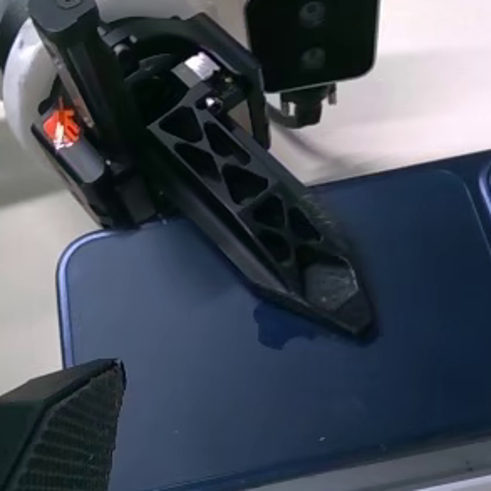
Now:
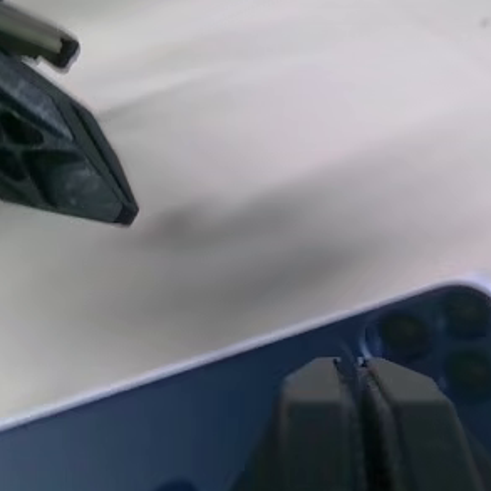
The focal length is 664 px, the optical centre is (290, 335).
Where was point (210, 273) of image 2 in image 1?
[338, 177]
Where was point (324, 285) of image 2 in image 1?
hidden
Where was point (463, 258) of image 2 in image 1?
out of view
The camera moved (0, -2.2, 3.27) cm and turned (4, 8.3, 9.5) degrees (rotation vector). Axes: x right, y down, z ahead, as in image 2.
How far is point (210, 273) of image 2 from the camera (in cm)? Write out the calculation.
Match in image 1: (338, 177)
Lens distortion: small
Without the rotation = (338, 177) rotated by (-4, -8.3, -9.5) degrees = (219, 227)
Shift in y = 227 - 273 = -46 px
Pixels from centre = 227 - 335 = -108 px
Depth = (focal length * move down - pixels from centre * move ahead) / shift = (664 * (-2.2) - (-108) * 3.27) / (-46) = (-1460.8 - (-353.16)) / (-46) = -1107.64 / (-46) = 24.1 cm
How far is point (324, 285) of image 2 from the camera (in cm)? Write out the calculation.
Match in image 1: hidden, so can't triangulate
Estimated depth ~ 23.2 cm
